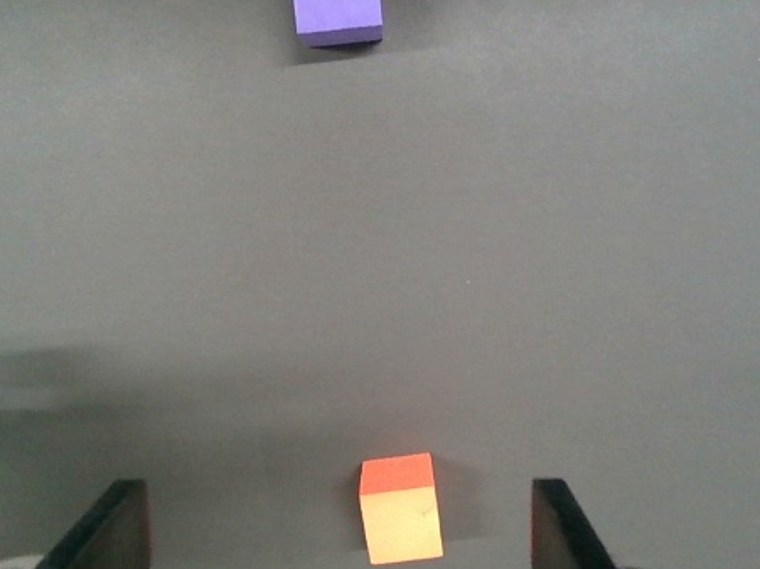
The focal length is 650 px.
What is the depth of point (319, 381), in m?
0.57
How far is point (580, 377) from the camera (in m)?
0.56
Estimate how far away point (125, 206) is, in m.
0.55
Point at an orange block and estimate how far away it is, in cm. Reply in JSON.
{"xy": [396, 492], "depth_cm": 52.7}
